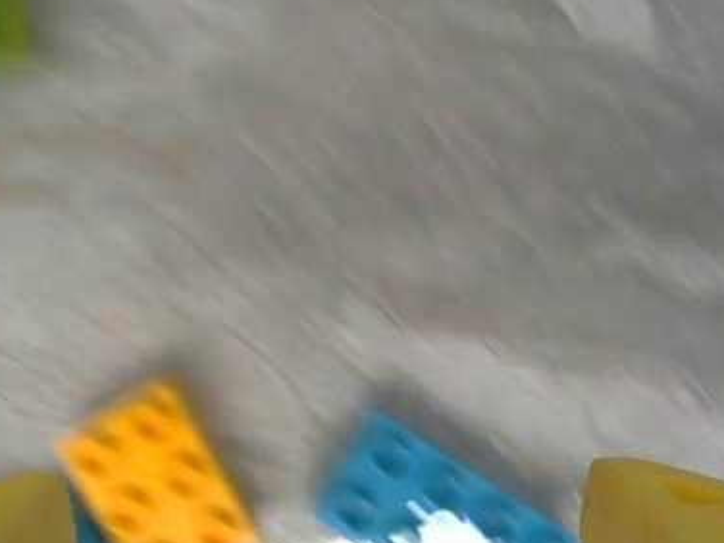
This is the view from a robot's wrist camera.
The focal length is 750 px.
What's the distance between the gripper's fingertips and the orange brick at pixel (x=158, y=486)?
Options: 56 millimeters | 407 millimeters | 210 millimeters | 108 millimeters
108 millimeters
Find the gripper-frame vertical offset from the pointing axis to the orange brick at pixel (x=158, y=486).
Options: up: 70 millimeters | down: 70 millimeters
down: 70 millimeters
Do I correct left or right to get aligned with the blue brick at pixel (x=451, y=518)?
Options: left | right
right
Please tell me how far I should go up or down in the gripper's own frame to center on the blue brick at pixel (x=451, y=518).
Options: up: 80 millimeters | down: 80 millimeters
down: 80 millimeters
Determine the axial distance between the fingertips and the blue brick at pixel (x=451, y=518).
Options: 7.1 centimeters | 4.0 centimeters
7.1 centimeters
